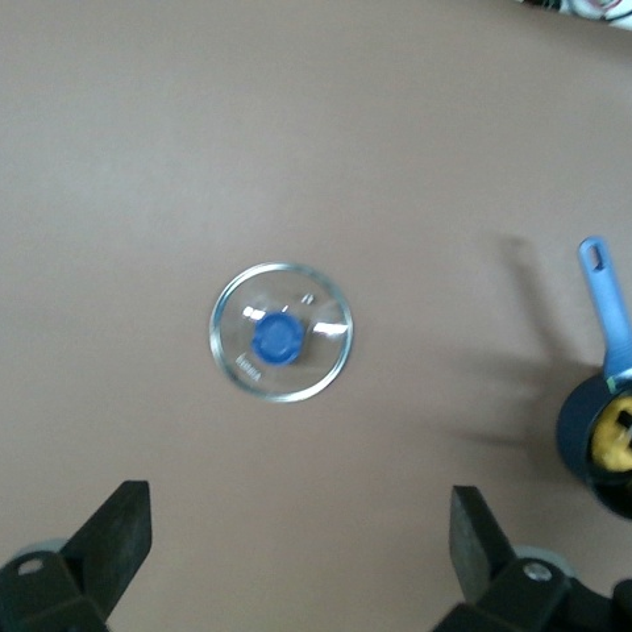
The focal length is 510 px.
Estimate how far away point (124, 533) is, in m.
0.131
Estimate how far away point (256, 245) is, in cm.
62.6
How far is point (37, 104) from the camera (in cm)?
60.5
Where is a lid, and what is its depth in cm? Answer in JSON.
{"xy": [283, 332], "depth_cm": 57.9}
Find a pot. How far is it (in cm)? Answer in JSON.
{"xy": [577, 432], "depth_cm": 59.3}
